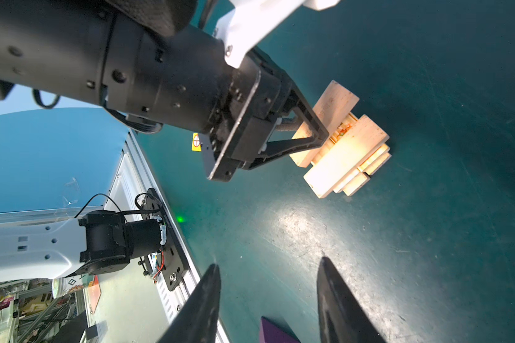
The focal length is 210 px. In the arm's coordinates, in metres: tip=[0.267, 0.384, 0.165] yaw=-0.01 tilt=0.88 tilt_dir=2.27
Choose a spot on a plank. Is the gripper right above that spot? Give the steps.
Plank: pixel (361, 140)
Spot straight below the gripper: (349, 226)
Offset right in the image ~ 0.026 m
Offset up in the image ~ 0.072 m
Image right, in the arm's axes = (cos(yaw), sin(yaw)) = (cos(-0.01), sin(-0.01)) = (1.000, -0.010)
Image up, in the arm's axes = (-sin(yaw), cos(yaw)) = (0.010, 1.000)
Move = offset right * image right + offset up * image up = 0.026 * (1.000, -0.010) + 0.072 * (0.010, 1.000) = (0.027, 0.072) m
New position = tip + move = (0.267, 0.384) + (0.027, 0.072) = (0.294, 0.456) m
Distance to move = sqrt(0.027**2 + 0.072**2) = 0.077 m
Lined up (within 0.02 m)? 0.077 >= 0.02, so no
